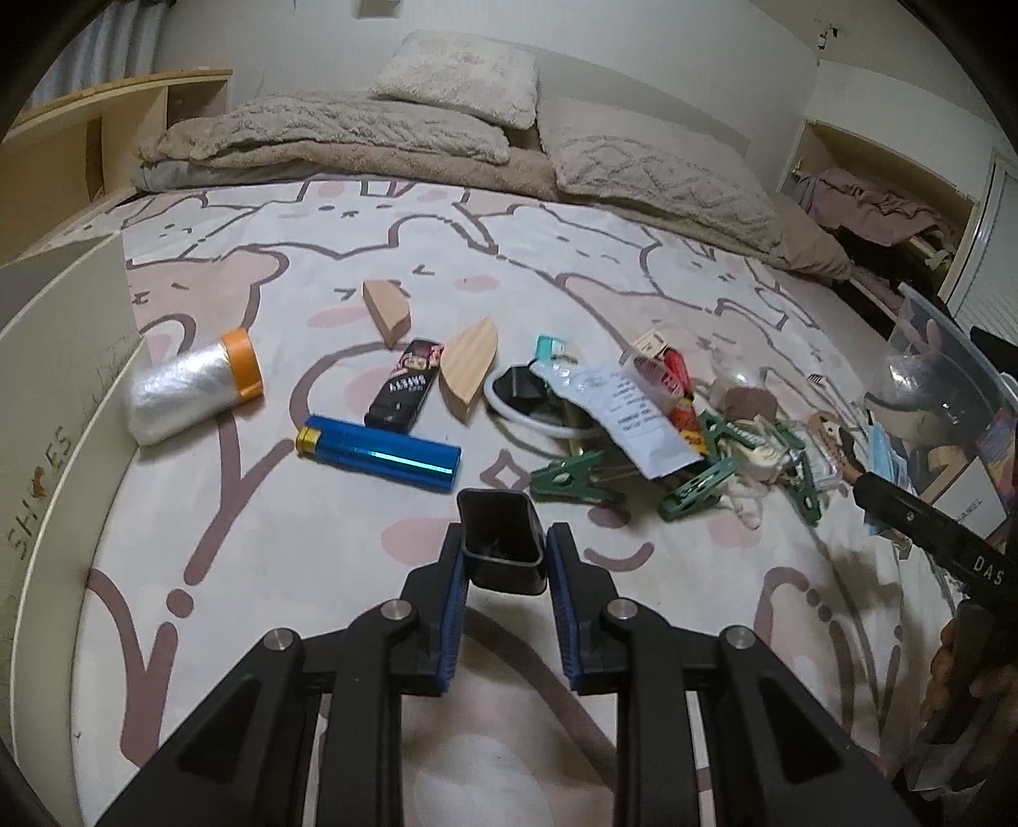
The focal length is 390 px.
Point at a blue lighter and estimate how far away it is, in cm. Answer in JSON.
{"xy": [379, 450], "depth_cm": 18.2}
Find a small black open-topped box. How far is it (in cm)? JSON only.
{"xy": [503, 541], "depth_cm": 11.4}
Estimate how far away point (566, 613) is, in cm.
8.2
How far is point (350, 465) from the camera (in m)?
0.18
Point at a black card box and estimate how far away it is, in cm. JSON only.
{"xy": [406, 383], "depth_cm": 21.8}
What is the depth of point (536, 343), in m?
0.29
